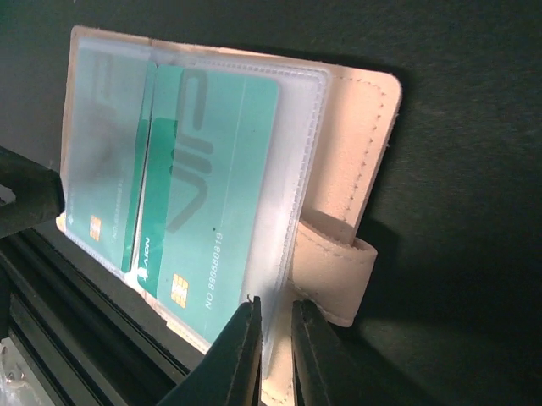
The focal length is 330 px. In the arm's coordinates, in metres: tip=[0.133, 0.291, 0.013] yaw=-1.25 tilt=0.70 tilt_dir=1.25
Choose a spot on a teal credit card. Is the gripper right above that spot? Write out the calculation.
Teal credit card: at (213, 117)
Where the gripper would land: (277, 319)
Error right in the picture ≈ -0.018 m
Error up in the picture ≈ 0.059 m
Picture right, in the arm's axes = (cos(yaw), sin(yaw)) = (cos(-1.25), sin(-1.25)) = (0.315, -0.949)
Picture up, in the arm's axes = (-sin(yaw), cos(yaw)) = (0.949, 0.315)
Move = error right × picture right + error up × picture up = -0.018 × (0.315, -0.949) + 0.059 × (0.949, 0.315) = (0.050, 0.036) m
Target = tip + move = (0.133, 0.291) + (0.050, 0.036) = (0.183, 0.327) m
Length of the move = √(0.050² + 0.036²) = 0.062 m
Lined up (within 0.02 m)? 0.062 ≥ 0.02, so no
